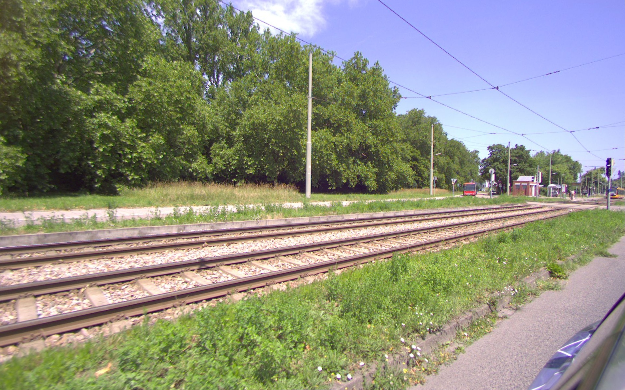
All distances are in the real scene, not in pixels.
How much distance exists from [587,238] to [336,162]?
31162 millimetres

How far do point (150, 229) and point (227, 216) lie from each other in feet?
8.95

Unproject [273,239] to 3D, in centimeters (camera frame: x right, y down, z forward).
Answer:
(-89, 118, 824)

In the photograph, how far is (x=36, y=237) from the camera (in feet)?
22.8

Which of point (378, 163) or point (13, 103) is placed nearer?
point (13, 103)

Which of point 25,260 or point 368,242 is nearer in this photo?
point 25,260

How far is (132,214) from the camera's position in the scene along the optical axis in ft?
36.7

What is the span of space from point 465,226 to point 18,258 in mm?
13417

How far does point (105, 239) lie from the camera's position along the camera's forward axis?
23.5 feet

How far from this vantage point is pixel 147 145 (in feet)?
73.4

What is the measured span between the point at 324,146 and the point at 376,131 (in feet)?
42.7

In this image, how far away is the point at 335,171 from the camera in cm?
4420

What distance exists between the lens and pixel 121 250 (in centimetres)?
603

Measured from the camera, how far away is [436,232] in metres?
10.7

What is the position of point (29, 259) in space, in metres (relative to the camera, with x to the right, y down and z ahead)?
(-4.43, 1.05, 5.13)

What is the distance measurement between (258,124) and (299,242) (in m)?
31.5

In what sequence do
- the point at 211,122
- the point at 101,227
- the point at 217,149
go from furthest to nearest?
the point at 217,149 → the point at 211,122 → the point at 101,227

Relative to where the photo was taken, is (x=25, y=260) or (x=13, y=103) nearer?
(x=25, y=260)

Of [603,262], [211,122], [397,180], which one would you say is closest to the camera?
[603,262]

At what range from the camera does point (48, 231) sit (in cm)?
725

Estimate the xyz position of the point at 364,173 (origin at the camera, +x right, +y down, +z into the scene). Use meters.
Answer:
(7.95, -2.42, 45.61)

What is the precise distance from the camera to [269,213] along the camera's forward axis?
12210 mm

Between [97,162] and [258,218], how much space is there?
51.6ft
